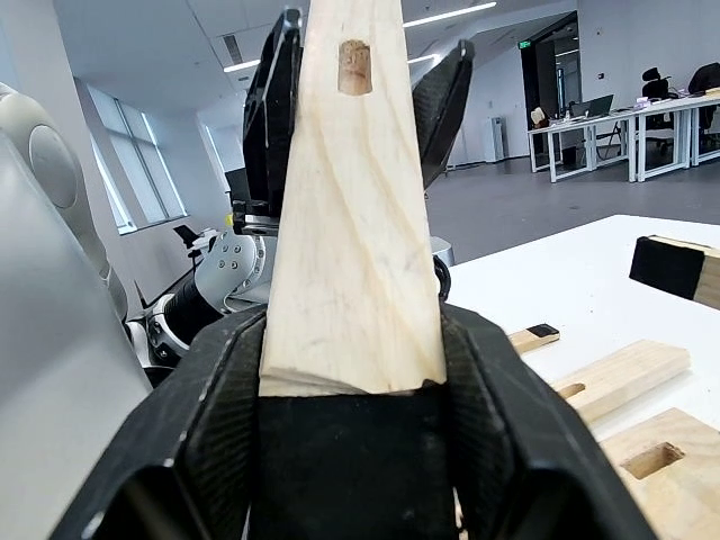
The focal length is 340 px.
How far from point 667,464 is point 350,420 (centimetres)? Return JSON.
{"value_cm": 25.6}
From where this photo was taken, how far away is point 657,388 (centimetres)? Return JSON.
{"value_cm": 28.3}
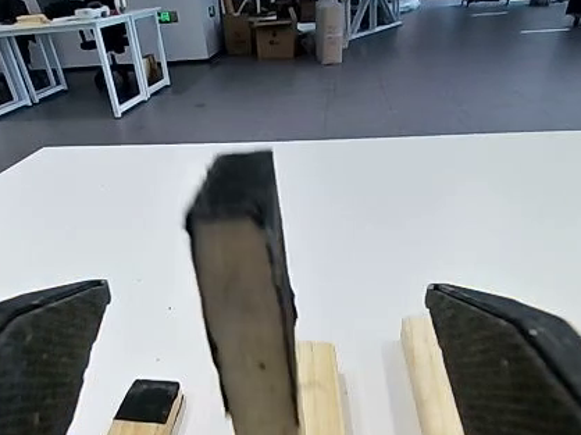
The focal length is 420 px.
How far from the tilted stick at 250,378 is point 578,337 (centimetres)? Return JSON.
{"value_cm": 5.0}
From where this photo was taken, how far away is point 578,337 (centimetres)? Return JSON.
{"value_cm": 6.4}
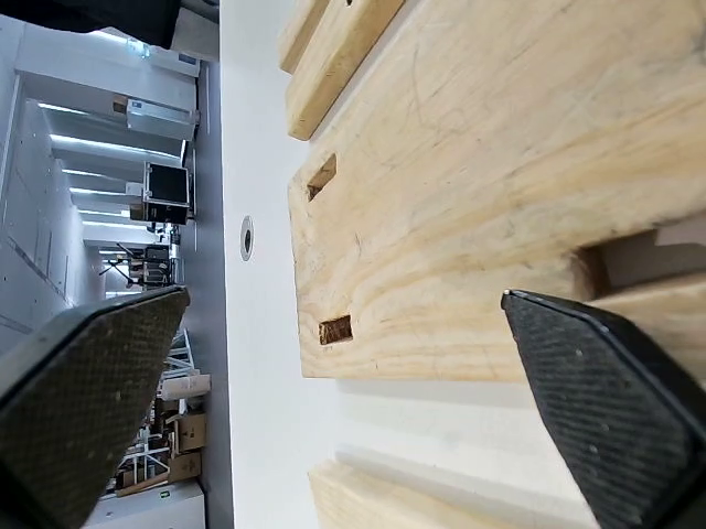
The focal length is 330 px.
How far from the seat board at 463,187 is point 618,89 (centimetres)? Return JSON.
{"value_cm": 4.3}
From where this photo was taken, how far away is point 118,445 (centimetres)? Return JSON.
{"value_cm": 6.6}
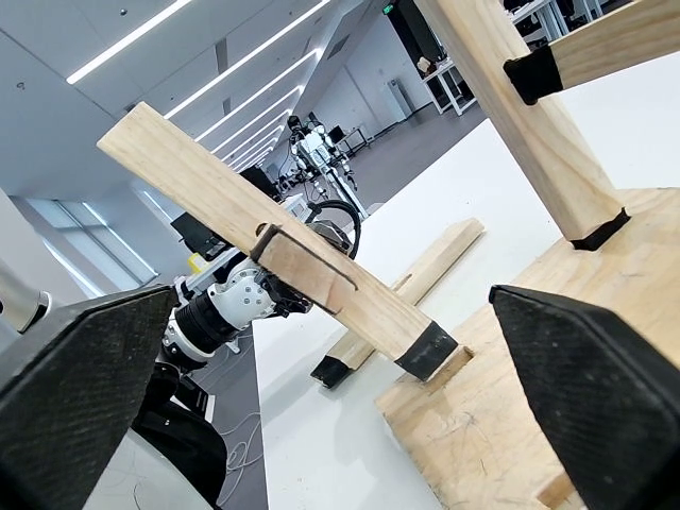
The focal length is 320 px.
How far from point 460,209 is the standing leg at 522,118 (centimetres)? Return JSON.
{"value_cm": 25.1}
From where this photo was taken, how far away is point 613,16 (centimetres)? Return JSON.
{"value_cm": 13.4}
